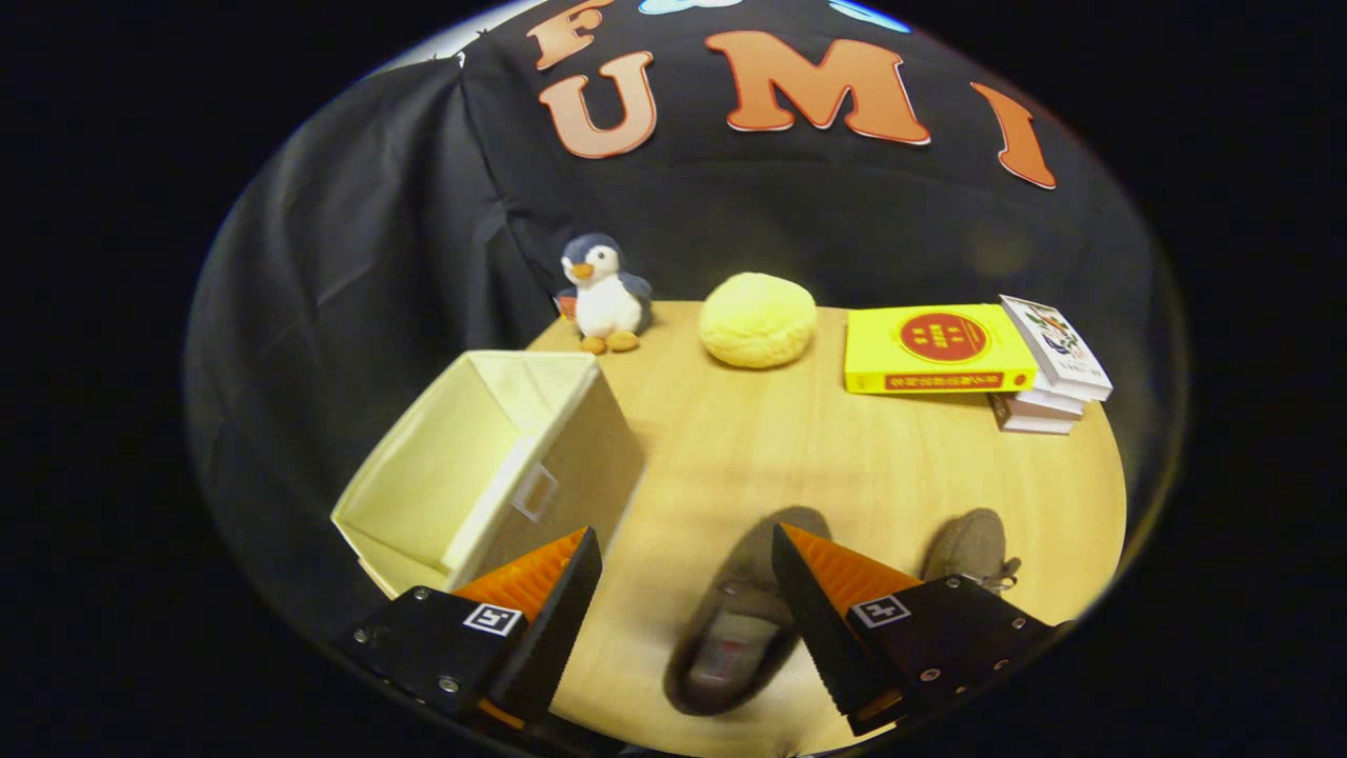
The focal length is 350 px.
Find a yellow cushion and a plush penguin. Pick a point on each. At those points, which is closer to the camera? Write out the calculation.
Yellow cushion: pixel (758, 320), depth ≈ 41.6 cm
Plush penguin: pixel (603, 292), depth ≈ 51.9 cm
Comparison: 41.6 < 51.9
Answer: yellow cushion
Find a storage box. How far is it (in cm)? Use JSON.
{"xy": [475, 463], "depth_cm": 34.2}
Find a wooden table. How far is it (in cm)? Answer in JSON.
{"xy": [842, 463], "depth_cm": 33.0}
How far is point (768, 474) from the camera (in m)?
0.344
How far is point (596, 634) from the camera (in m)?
0.233
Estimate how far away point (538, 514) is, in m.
0.207
